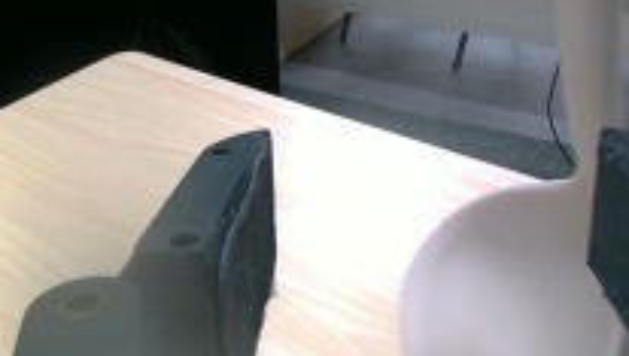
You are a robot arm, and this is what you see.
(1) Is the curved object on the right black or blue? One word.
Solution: White
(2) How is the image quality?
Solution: The image is soft and low in resolution, with a bright, washed-out area in the middle of the tabletop.
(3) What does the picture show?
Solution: Dark gripper fingers are over a light wood-grain tabletop, with a smooth, pale, curved object with a narrow upright part at the right and a grey floor in the background.
(4) Between the surface at x=98, y=4 and the point at x=524, y=336, what's the distance? Use a full sentence.
Solution: The vector from the surface at x=98, y=4 to the point at x=524, y=336 has a length of 5.0 ft.
